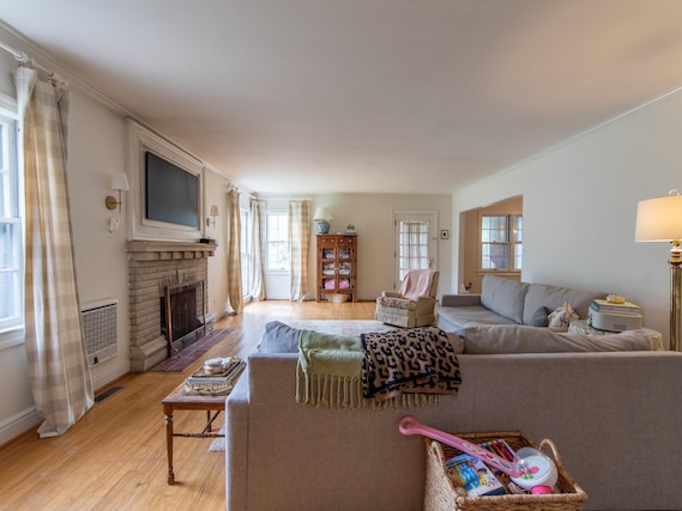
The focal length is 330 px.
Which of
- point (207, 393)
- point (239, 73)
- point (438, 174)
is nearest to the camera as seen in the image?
point (207, 393)

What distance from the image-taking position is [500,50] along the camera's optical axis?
77.4 inches

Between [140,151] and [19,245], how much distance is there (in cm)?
148

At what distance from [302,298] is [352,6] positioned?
6019 mm

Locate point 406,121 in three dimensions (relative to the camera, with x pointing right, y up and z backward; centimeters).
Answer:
(61, 123, -306)

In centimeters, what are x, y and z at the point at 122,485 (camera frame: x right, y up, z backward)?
(-111, -117, -171)

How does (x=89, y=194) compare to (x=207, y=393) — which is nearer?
(x=207, y=393)

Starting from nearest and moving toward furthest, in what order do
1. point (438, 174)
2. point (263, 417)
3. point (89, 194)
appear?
point (263, 417) → point (89, 194) → point (438, 174)

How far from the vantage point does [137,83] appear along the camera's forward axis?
96.6 inches

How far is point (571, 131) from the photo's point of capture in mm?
3316

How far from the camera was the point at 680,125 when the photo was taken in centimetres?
244

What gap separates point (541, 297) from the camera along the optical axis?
10.6 feet

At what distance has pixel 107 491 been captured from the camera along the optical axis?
1668 millimetres

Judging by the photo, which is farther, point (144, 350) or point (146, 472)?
point (144, 350)

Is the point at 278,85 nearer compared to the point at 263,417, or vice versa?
the point at 263,417

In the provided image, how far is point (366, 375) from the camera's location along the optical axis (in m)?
1.38

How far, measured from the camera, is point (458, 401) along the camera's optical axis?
1.42 metres

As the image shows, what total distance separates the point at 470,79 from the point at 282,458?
2.54 m

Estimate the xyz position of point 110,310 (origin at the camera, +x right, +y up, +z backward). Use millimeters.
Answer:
(-1967, -471, -2872)

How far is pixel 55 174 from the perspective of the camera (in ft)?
7.11

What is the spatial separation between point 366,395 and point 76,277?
2205 mm

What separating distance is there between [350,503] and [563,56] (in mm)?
2688

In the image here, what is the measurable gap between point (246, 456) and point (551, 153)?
431 cm
